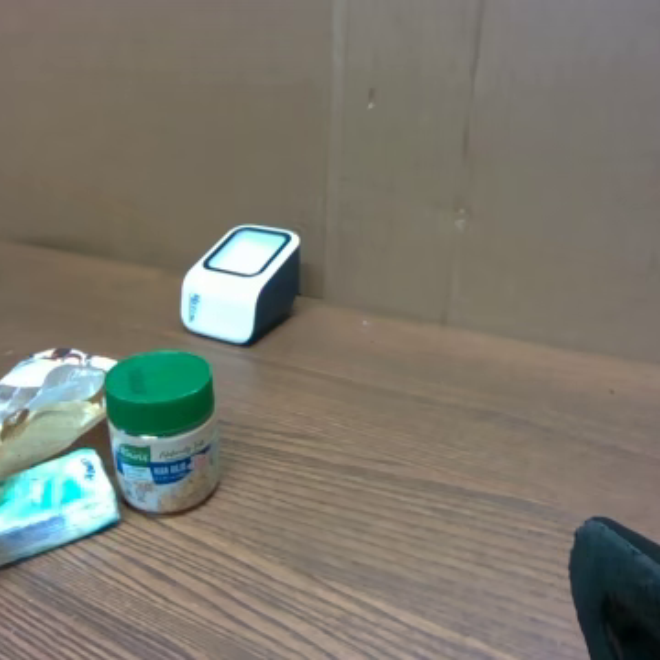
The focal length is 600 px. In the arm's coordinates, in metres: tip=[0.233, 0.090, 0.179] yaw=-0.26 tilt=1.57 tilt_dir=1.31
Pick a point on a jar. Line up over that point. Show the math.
Jar: at (160, 400)
Where the gripper would land: below the image
Error right in the image ≈ -0.073 m
Error up in the image ≈ 0.222 m
Image right, in the arm's axes = (cos(yaw), sin(yaw)) = (cos(-0.26), sin(-0.26)) = (0.966, -0.257)
Image up, in the arm's axes = (-sin(yaw), cos(yaw)) = (0.257, 0.966)
Move = error right × image right + error up × image up = -0.073 × (0.966, -0.257) + 0.222 × (0.257, 0.966) = (-0.013, 0.233) m
Target = tip + move = (0.233, 0.090) + (-0.013, 0.233) = (0.220, 0.323) m
Length of the move = √((-0.013)² + 0.233²) = 0.233 m
Lined up to begin with (within 0.02 m)? 0.233 ≥ 0.02, so no
